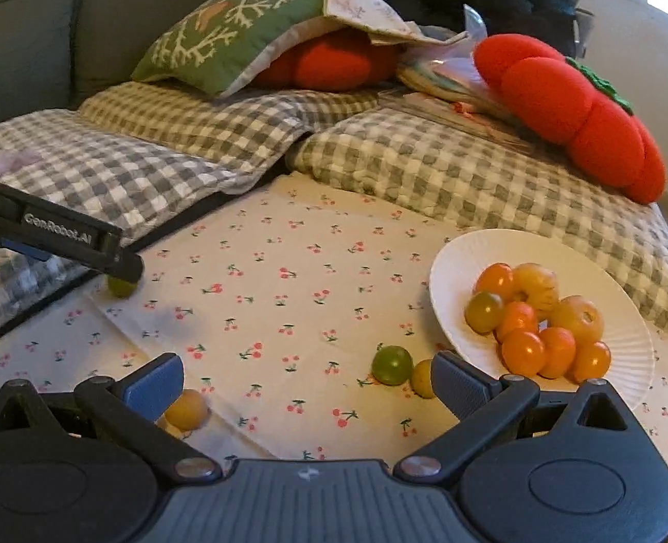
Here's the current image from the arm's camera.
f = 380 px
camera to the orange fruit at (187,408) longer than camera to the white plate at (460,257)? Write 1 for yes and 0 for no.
0
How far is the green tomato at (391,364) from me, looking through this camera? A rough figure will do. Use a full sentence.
Judging by eye, the green tomato at (391,364) is 0.25 meters from the camera.
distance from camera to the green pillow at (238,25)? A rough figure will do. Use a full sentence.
From where the picture was taken, the green pillow at (238,25) is about 0.46 meters away.
